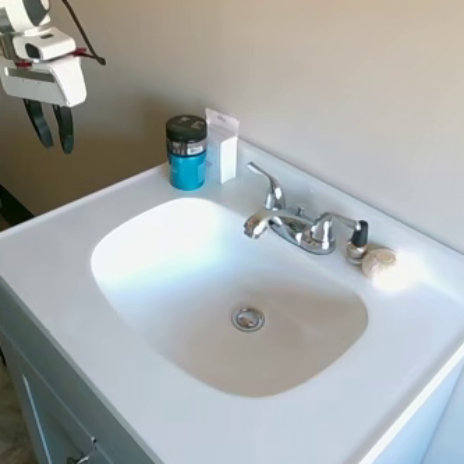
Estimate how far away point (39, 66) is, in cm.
86.3
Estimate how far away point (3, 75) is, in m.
0.967
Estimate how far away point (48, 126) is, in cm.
99.4
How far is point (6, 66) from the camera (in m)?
0.950
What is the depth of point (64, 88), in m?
0.861
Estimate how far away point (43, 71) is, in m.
0.885
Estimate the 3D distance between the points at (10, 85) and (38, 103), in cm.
5.9
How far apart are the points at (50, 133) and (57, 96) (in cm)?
13.3
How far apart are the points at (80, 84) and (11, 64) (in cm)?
14.9
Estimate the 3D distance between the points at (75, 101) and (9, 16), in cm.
16.8
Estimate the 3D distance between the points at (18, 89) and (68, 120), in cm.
10.7
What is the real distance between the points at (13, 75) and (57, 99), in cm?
12.2
